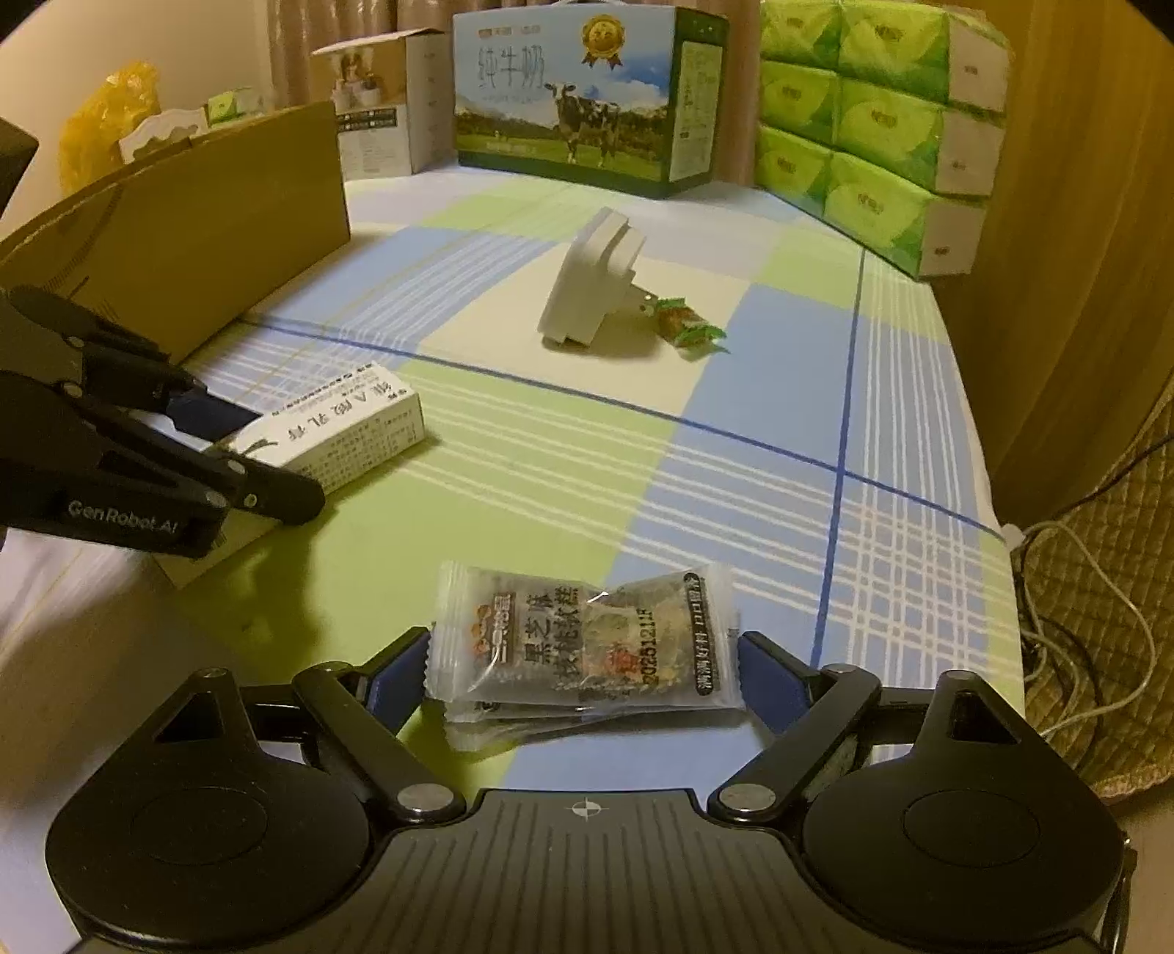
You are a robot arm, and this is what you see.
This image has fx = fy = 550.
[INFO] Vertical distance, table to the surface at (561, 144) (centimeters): 4
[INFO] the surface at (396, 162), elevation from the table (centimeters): 2
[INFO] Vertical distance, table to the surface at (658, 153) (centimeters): 5
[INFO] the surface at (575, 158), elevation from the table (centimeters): 3
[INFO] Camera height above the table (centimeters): 15
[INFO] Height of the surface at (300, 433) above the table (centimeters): 3
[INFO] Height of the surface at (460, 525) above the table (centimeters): 0
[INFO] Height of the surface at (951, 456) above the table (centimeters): 0
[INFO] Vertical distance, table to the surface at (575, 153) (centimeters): 4
